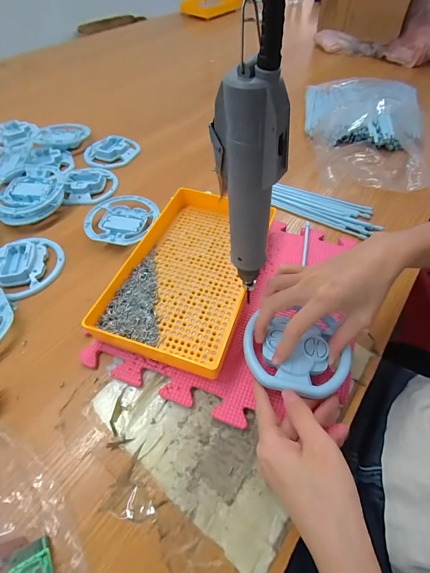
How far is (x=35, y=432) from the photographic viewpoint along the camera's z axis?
0.296m

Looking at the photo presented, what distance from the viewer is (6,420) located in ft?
0.985

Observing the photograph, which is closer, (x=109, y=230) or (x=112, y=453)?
(x=112, y=453)

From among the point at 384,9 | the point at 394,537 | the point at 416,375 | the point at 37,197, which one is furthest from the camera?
the point at 384,9

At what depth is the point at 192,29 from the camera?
109.6 centimetres

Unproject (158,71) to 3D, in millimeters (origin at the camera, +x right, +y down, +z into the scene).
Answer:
(-169, -647, 866)

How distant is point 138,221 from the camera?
0.446m

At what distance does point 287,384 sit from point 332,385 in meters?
0.041

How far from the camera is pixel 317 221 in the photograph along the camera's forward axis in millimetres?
460

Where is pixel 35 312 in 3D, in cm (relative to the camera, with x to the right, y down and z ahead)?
(-21.6, 3.0, 37.2)

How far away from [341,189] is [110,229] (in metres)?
0.393

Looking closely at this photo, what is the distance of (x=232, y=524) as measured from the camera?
0.253 meters

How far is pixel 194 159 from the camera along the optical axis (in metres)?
0.577

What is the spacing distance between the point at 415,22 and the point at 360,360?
1.043 meters

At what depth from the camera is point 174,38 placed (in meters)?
1.026

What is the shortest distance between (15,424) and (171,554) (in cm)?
18.0

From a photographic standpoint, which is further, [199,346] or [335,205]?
[335,205]

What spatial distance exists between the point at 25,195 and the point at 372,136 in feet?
2.084

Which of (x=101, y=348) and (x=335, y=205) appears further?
(x=335, y=205)

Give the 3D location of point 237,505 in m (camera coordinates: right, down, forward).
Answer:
(0.019, 0.180, 0.259)

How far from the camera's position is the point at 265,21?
0.134 metres

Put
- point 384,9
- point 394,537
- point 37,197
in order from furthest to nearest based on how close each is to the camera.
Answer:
point 384,9 → point 37,197 → point 394,537

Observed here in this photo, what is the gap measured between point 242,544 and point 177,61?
1156 mm
